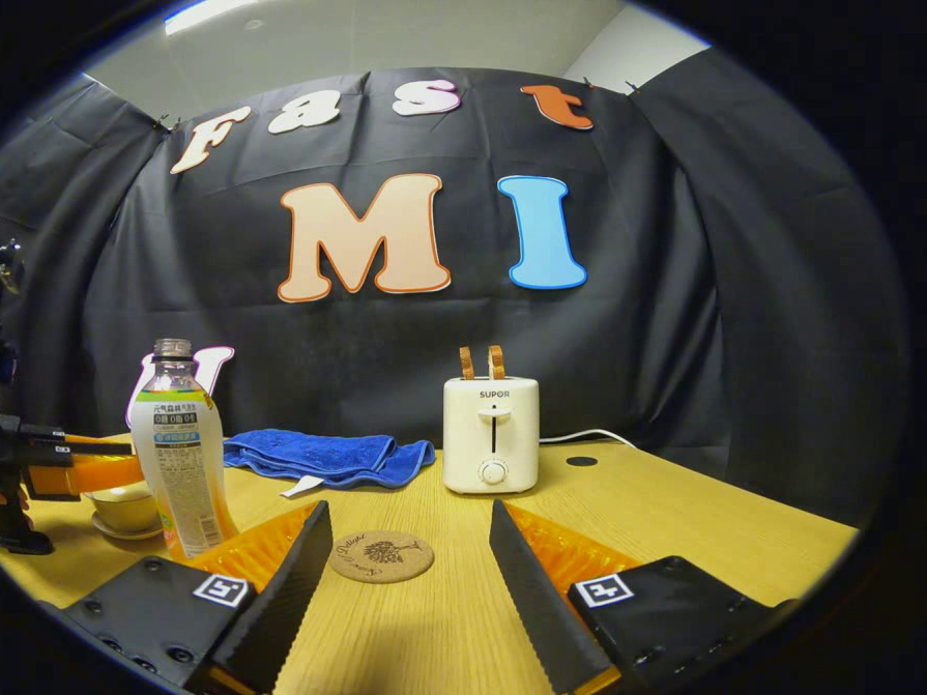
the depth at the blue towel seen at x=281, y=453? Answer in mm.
554 mm.
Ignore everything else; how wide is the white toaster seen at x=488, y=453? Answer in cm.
12.5 cm.
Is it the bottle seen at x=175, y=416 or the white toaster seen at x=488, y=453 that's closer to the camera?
The bottle.
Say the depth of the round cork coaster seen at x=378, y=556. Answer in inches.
10.5 in.
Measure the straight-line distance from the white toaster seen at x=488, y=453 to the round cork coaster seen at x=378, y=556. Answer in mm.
202 mm.
